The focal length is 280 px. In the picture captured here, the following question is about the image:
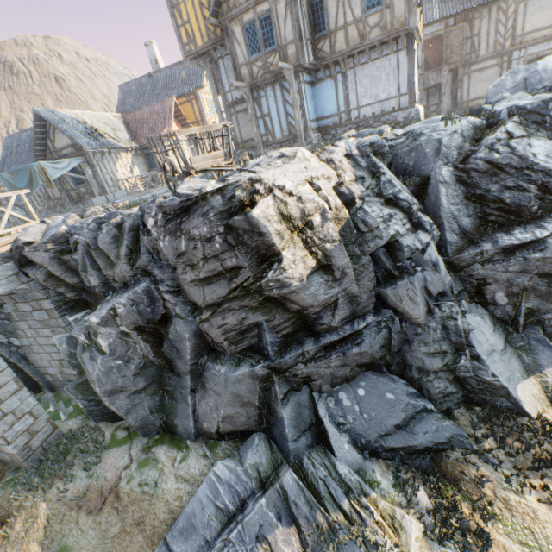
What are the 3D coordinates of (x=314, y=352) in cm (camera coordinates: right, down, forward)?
(103, 206, 744)

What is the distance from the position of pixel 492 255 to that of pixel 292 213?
248 inches

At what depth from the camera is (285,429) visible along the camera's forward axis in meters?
7.52

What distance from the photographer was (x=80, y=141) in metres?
18.2

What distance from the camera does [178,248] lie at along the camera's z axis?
657 cm

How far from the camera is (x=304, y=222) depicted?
650 centimetres

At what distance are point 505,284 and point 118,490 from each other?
40.6ft

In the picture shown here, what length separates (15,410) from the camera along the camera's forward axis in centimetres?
802

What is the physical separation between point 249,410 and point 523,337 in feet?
28.1

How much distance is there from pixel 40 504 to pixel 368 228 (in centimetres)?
1104

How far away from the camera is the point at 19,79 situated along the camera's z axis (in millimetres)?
74375

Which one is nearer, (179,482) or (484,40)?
(179,482)

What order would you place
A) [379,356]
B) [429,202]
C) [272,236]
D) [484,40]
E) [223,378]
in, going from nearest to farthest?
[272,236] → [223,378] → [379,356] → [429,202] → [484,40]

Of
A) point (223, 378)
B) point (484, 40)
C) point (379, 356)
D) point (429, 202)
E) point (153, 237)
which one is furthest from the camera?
point (484, 40)

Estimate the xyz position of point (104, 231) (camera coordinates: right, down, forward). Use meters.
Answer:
(-4.44, -1.15, 7.16)

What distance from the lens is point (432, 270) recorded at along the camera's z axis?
289 inches

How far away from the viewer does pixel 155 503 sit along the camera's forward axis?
6.99 m

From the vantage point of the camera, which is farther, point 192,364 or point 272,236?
point 192,364

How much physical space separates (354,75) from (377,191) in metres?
9.87

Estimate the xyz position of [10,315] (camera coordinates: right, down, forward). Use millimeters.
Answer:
(-9632, 1425, 10023)

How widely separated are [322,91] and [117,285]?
14.3 m

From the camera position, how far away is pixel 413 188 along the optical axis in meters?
8.86

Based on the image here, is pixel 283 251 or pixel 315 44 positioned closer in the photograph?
pixel 283 251
